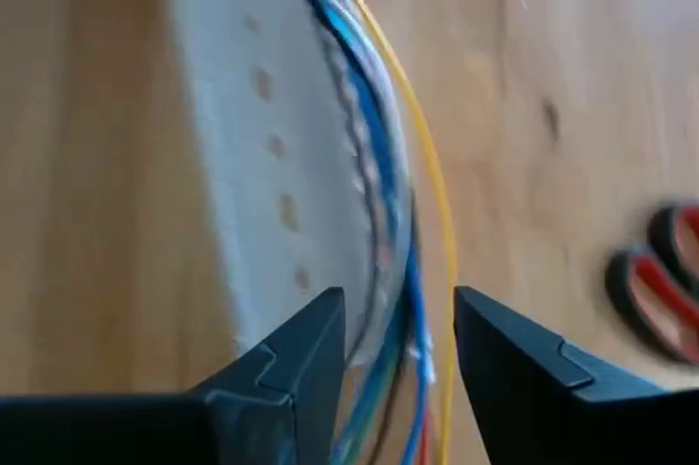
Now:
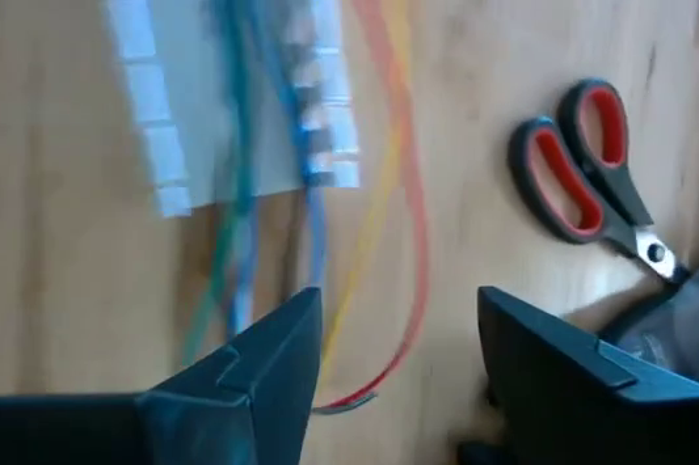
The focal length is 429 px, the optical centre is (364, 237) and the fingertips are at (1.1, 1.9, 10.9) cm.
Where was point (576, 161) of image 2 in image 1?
[683, 286]
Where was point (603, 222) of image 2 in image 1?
out of view
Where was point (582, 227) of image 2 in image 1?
out of view
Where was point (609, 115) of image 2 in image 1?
out of view
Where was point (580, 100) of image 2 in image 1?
[672, 222]
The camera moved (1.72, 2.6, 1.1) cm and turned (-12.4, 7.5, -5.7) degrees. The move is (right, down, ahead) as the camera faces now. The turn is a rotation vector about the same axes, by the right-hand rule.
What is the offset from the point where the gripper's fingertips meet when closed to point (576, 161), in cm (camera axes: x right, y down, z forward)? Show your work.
In image 1: (683, 286)
Lens distortion: small
With the camera's turn undone = (683, 286) rotated by (12.4, -7.5, 5.7) degrees = (600, 219)
Disparity in y = 219 - 161 = 58 px
Pixels from centre = 219 - 237 = -18 px
Depth = (focal length * move down - pixels from centre * move ahead) / disparity = (429 * 2.6 - (-18) * 1.1) / 58 = (1115.4 - (-19.8)) / 58 = 1135.2 / 58 = 19.6 cm
Right of the camera = (x - centre x) * depth / focal length = (576 - 364) * 19.6 / 429 = 9.7 cm
Down from the camera = (y - centre y) * depth / focal length = (161 - 237) * 19.6 / 429 = -3.5 cm
Offset = (right, down, depth) - fingertips = (9.7, -3.5, 19.6) - (1.1, 1.9, 10.9) = (8.6, -5.4, 8.7) cm
Between the fingers? no
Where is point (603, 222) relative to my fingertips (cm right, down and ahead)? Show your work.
In image 1: out of view, so can't triangulate
Depth by eye ~ 20.6 cm
Right of the camera = (x - centre x) * depth / focal length = (603 - 364) * 20.6 / 429 = 11.5 cm
Down from the camera = (y - centre y) * depth / focal length = (222 - 237) * 20.6 / 429 = -0.7 cm
Offset = (right, down, depth) - fingertips = (11.5, -0.7, 20.6) - (1.1, 1.9, 10.9) = (10.4, -2.6, 9.7) cm
Between the fingers? no
